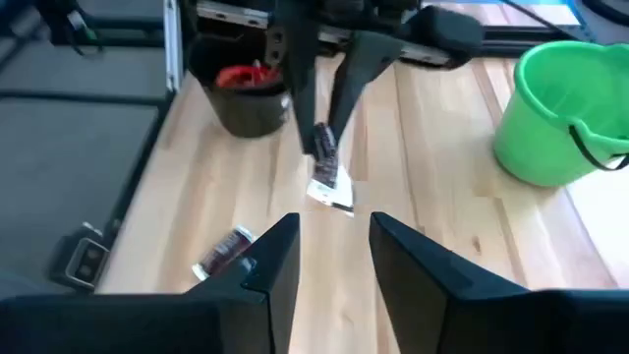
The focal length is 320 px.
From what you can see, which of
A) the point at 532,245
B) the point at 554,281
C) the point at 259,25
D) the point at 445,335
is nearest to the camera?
the point at 445,335

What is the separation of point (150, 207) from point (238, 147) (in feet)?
0.48

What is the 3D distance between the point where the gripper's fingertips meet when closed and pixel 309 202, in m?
0.32

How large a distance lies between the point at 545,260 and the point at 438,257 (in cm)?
40.3

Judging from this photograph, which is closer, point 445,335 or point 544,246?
point 445,335

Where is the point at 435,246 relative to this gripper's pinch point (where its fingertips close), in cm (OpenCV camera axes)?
(2.0, -0.1, -3.1)

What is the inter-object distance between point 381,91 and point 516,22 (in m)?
0.36

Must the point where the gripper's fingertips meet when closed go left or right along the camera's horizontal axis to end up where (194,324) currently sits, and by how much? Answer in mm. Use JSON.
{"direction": "left", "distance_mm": 24}

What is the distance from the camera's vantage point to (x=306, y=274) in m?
0.37

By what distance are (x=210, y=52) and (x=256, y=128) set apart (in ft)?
0.41

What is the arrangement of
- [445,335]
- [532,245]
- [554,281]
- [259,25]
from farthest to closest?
[532,245] → [554,281] → [259,25] → [445,335]

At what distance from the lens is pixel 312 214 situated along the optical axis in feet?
1.36

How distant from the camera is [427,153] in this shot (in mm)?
467

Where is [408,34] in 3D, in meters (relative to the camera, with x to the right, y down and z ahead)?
(0.060, -0.089, 0.202)

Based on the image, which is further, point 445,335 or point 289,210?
point 289,210

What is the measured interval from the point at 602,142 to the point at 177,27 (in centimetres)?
59.9

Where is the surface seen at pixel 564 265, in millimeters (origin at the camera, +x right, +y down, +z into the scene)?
(298, 106, 374)

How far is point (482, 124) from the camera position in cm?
49.8

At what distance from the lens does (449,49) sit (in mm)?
197

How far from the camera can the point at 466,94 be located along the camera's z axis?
53.5cm

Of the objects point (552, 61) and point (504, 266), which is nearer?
point (504, 266)

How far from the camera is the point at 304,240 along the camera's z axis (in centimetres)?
39.5

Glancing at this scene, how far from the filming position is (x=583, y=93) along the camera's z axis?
42.2 cm

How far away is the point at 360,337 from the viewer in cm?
33.5

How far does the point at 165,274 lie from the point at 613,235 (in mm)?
549

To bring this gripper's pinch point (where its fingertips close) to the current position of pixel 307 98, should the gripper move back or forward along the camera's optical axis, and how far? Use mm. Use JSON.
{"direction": "forward", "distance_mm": 81}

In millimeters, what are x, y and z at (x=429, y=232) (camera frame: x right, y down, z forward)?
(146, 72, 399)
